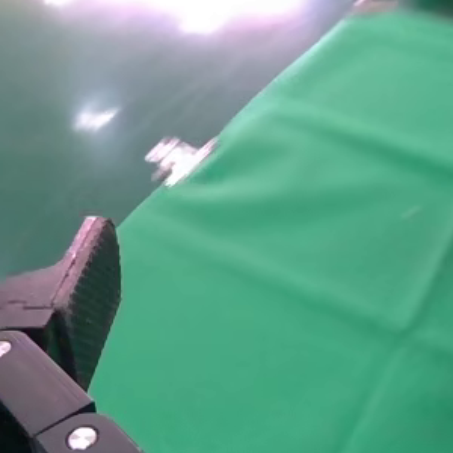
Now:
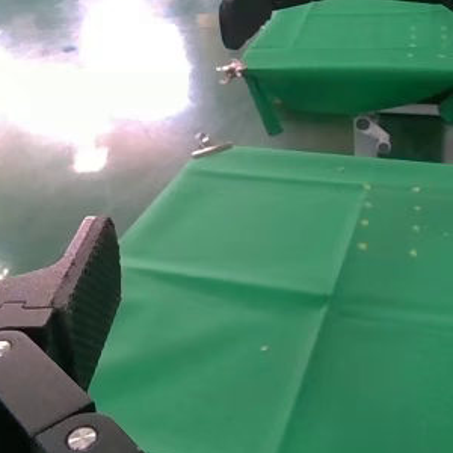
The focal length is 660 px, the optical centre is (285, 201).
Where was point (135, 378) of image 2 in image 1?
[281, 213]
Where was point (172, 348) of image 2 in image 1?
[320, 193]
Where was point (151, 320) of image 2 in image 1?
[301, 164]
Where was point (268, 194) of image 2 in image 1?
[427, 63]
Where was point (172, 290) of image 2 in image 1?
[324, 139]
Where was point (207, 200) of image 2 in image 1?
[364, 58]
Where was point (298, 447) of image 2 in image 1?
[437, 310]
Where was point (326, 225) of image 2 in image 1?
out of view
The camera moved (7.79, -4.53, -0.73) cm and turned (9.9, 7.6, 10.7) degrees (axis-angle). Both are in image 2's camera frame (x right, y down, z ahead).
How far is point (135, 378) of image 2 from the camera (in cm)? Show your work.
Match in image 1: (281, 213)
Lens distortion: small
With the camera's turn undone = (281, 213) rotated by (-9.9, -7.6, -10.7) degrees = (206, 338)
Parallax in x = 206 - 135 = 71 px
Pixels from centre = 206 - 285 = -79 px
Depth = (focal length * move right - pixels from centre * move ahead) / parallax = (660 * 7.79 - (-79) * (-0.73)) / 71 = (5141.4 - 57.67) / 71 = 5083.73 / 71 = 71.6 cm
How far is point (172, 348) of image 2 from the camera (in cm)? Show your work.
Match in image 1: (320, 193)
Lens distortion: small
With the camera's turn undone = (320, 193) rotated by (-9.9, -7.6, -10.7) degrees = (241, 309)
Parallax in x = 241 - 172 = 69 px
Pixels from centre = 241 - 285 = -44 px
Depth = (focal length * move right - pixels from centre * move ahead) / parallax = (660 * 7.79 - (-44) * (-0.73)) / 69 = (5141.4 - 32.12) / 69 = 5109.28 / 69 = 74.0 cm
